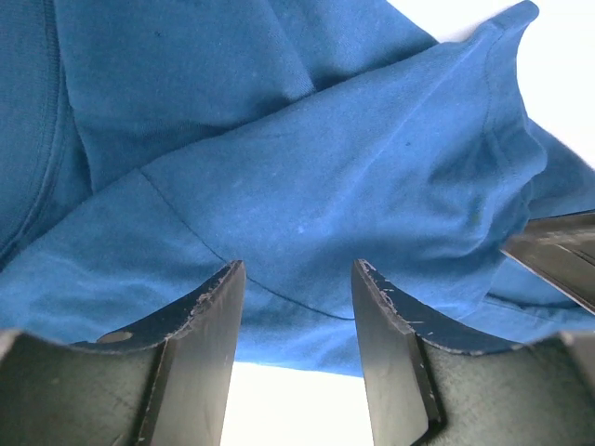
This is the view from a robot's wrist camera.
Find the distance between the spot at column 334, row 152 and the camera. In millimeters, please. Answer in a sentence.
Relative to the camera, the spot at column 334, row 152 sits at a depth of 164 mm.
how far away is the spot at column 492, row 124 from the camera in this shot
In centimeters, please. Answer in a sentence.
The estimated depth of the spot at column 492, row 124 from the camera is 20.6 cm.
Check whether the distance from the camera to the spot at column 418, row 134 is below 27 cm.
Yes.
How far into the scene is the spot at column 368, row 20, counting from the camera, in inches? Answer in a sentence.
Relative to the camera, the spot at column 368, row 20 sits at a depth of 6.0 in.
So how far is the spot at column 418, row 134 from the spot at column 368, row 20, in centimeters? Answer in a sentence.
The estimated distance from the spot at column 368, row 20 to the spot at column 418, row 134 is 6.1 cm.
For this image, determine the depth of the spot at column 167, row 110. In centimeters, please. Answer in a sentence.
The spot at column 167, row 110 appears at a camera distance of 14.0 cm.
